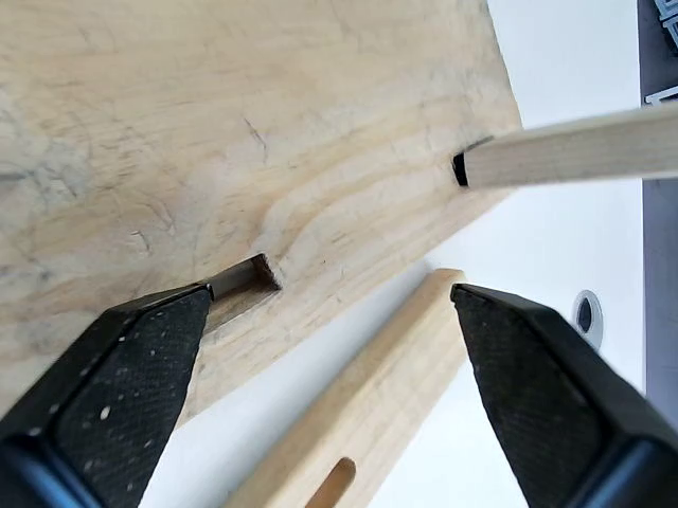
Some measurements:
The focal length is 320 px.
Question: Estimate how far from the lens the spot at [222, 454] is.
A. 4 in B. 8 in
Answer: A.

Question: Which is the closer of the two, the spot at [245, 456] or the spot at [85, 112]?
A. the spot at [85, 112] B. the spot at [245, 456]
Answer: A.

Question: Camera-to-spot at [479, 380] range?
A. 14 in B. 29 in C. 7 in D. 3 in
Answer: D.

